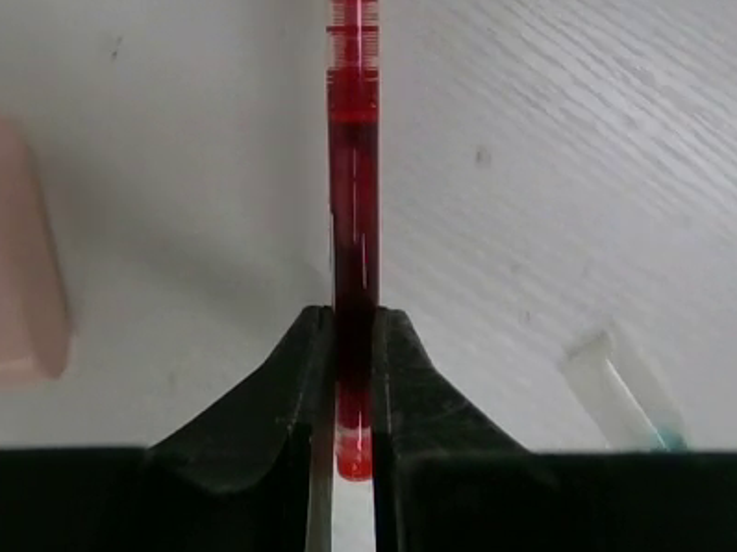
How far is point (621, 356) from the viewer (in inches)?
7.20

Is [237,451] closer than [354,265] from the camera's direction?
Yes

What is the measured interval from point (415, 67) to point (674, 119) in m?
0.064

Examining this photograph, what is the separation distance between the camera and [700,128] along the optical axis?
17.1 cm

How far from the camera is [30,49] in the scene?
0.164m

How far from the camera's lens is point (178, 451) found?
7.8 centimetres

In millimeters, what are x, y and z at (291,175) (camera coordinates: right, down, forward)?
(-18, -24, 171)

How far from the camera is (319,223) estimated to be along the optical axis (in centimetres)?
17.4

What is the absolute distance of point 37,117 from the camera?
0.548 feet

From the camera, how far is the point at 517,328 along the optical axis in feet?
0.593

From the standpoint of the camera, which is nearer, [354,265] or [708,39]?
[354,265]

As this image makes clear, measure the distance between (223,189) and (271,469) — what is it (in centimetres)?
11.3

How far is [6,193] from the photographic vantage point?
155 millimetres

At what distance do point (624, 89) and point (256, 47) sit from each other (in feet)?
0.286

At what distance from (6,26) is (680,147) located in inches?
6.29

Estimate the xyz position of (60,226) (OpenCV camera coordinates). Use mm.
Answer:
(-73, -12, 173)

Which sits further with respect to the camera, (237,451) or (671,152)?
(671,152)
